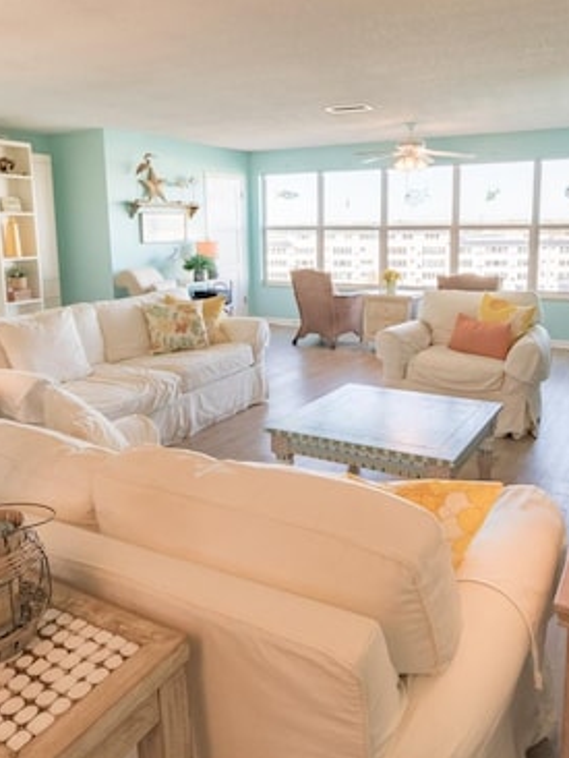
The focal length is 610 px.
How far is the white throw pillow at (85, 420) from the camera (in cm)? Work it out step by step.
Edges: (41, 408), (128, 442)
Physical span ≈ 36.7 cm
Span in pixels = √((128 − 41)² + (442 − 408)²) = 93 px
Distance from the camera = focal length × physical span ÷ span in pixels = 610 × 36.7 ÷ 93 = 240.7 cm
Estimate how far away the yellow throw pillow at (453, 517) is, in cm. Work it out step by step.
Edges: (386, 487), (504, 487)
Physical span ≈ 28.3 cm
Span in pixels = 504 − 386 = 118 px
Distance from the camera = focal length × physical span ÷ span in pixels = 610 × 28.3 ÷ 118 = 146.3 cm
